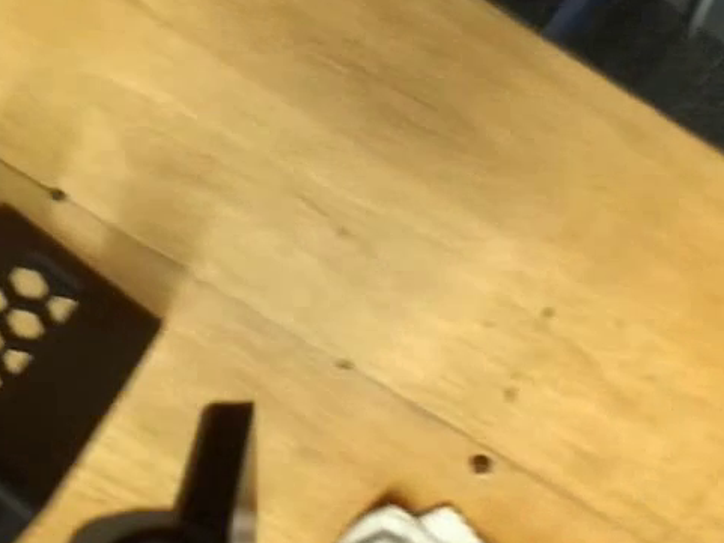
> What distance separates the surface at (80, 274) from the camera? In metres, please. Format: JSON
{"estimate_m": 0.413}
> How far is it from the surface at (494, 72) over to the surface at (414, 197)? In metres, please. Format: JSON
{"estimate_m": 0.053}
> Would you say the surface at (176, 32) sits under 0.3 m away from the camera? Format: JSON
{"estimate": false}
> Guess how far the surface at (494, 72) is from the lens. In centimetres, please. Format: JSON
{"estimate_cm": 38.7}
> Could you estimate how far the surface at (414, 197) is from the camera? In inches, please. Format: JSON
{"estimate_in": 15.9}
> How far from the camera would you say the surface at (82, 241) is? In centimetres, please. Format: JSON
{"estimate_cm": 42.3}
